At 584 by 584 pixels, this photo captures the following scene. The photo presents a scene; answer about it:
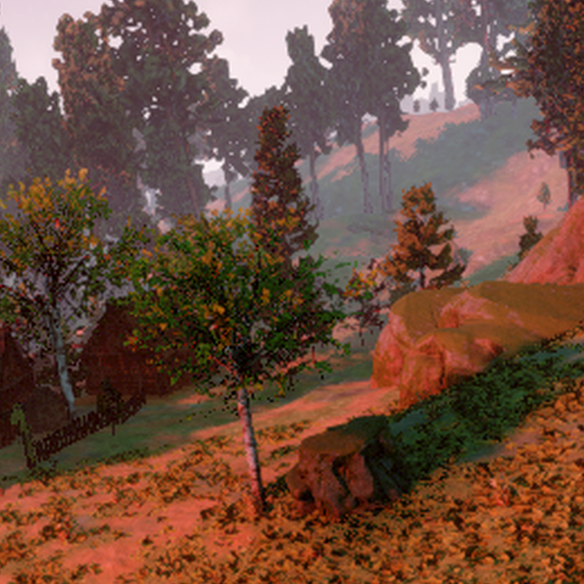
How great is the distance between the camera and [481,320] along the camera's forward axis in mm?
37001

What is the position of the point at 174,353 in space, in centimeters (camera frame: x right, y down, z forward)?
(-995, 523, 5844)

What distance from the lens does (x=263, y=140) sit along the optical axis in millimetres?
74617

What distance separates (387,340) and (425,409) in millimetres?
16046

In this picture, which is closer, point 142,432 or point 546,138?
point 142,432

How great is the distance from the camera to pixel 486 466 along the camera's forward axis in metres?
23.5

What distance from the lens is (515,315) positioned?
119ft

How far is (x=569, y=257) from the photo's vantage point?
1853 inches

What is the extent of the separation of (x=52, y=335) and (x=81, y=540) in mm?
20377

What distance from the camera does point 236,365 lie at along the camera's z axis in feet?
81.7

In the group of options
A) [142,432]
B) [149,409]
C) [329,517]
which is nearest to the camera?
[329,517]

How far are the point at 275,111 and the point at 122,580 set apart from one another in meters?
58.9

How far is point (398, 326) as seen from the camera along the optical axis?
43.0 m

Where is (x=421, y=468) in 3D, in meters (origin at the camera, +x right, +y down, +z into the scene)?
(3.99, 5.90, 24.59)

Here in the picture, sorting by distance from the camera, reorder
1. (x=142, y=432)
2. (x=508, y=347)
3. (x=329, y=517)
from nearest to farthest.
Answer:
(x=329, y=517) < (x=508, y=347) < (x=142, y=432)

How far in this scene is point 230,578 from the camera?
21012mm

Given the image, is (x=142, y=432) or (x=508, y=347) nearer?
(x=508, y=347)

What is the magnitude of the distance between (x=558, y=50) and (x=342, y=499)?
2825 inches

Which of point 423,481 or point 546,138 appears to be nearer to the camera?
point 423,481

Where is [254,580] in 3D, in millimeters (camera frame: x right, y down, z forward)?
(-1141, 8475, 20531)

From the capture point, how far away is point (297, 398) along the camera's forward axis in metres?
48.3

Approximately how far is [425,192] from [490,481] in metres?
42.8

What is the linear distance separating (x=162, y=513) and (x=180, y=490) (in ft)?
7.23
